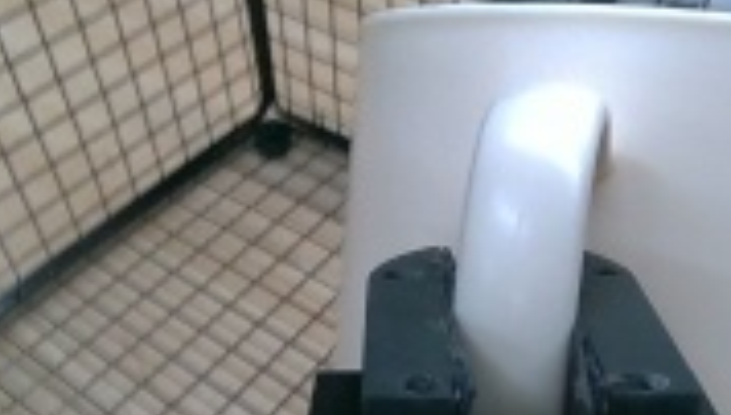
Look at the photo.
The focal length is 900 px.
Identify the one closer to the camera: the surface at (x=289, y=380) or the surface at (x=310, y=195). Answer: From the camera's viewpoint, the closer of the surface at (x=289, y=380) and the surface at (x=310, y=195) is the surface at (x=289, y=380).
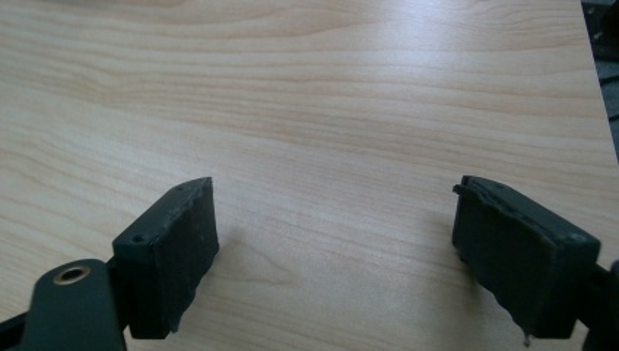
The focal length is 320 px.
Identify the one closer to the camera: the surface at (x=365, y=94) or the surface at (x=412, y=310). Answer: From the camera's viewpoint, the closer of the surface at (x=365, y=94) and the surface at (x=412, y=310) is the surface at (x=412, y=310).
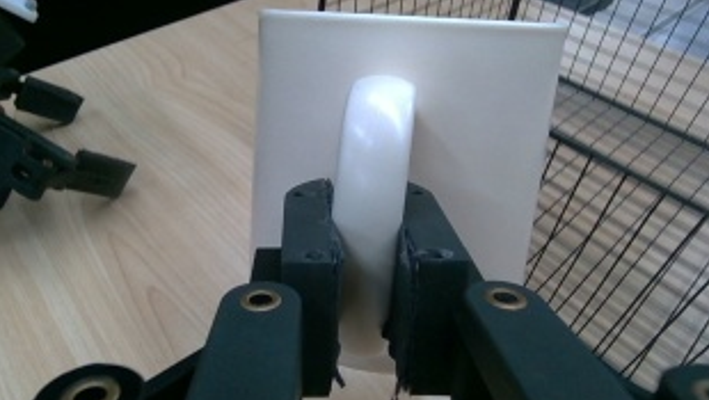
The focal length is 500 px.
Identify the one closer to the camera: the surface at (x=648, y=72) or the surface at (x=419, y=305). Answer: From the camera's viewpoint, the closer of the surface at (x=648, y=72) and the surface at (x=419, y=305) is the surface at (x=419, y=305).
